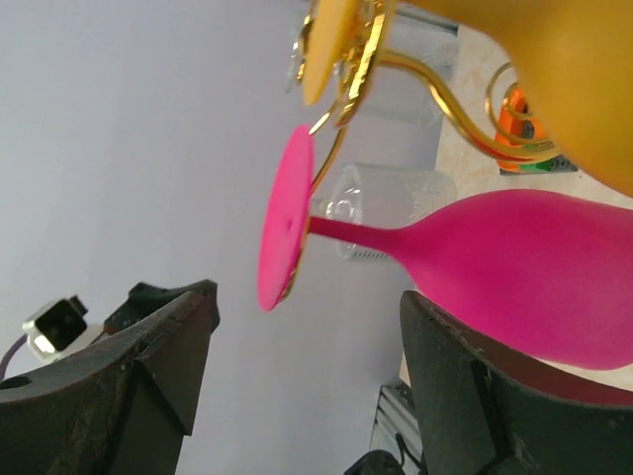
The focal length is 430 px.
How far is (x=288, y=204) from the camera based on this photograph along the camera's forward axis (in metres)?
0.17

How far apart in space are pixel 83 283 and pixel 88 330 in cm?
35.9

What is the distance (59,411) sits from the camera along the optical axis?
2.35 inches

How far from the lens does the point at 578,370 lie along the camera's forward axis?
42.2 centimetres

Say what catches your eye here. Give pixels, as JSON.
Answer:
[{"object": "pink glass", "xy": [538, 278]}]

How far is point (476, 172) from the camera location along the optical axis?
2.200 feet

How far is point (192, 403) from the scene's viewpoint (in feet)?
0.41

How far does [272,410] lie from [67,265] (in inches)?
18.06

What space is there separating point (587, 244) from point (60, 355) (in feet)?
1.45

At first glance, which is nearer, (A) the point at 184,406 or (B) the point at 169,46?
(A) the point at 184,406

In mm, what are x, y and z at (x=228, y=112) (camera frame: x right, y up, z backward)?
(-160, 228, -781)

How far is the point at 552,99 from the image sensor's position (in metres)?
0.13

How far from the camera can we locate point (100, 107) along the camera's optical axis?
0.73 m

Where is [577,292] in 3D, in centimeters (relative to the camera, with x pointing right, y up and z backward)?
(10.5, -2.2, -17.2)

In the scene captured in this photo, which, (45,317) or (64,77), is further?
(64,77)

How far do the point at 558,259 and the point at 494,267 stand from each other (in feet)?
0.09

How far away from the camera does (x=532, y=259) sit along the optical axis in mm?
173

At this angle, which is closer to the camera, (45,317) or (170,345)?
(170,345)
